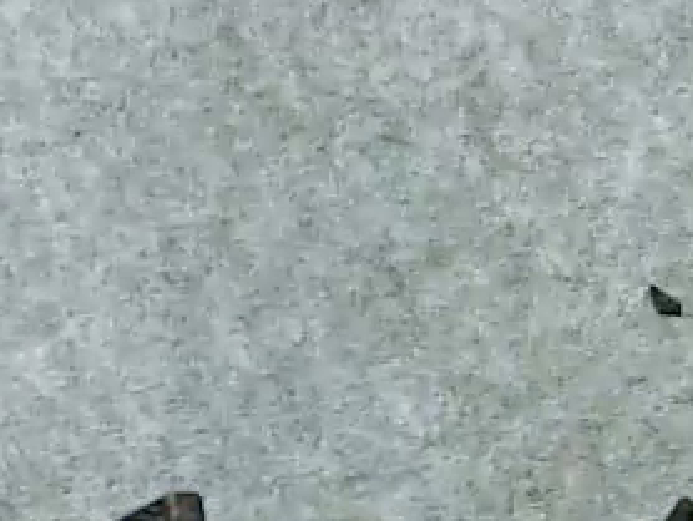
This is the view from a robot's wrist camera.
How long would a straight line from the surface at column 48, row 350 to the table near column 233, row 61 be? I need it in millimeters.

About 55 mm.

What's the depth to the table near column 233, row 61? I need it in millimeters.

About 182 mm.

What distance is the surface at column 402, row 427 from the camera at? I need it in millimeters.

About 184 mm.

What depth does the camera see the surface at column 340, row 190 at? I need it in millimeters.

About 183 mm.

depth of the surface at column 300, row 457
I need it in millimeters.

About 183 mm.

